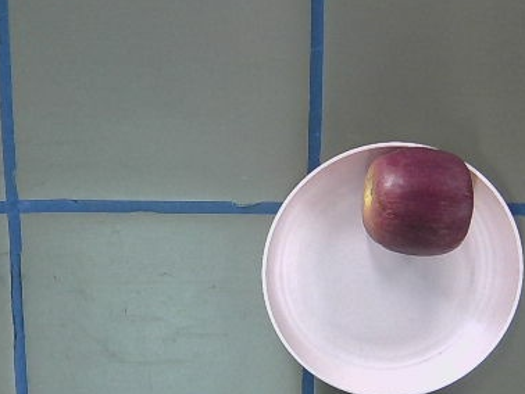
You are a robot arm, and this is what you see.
How far does the plate at 384,323 sit from the dark red apple at 417,186 in mm?

135 mm

Could a parallel gripper set to 100 mm close around the dark red apple at 417,186? Return a boolean.

True

How far back from the lens is the plate at 384,323 in mm?

523 mm

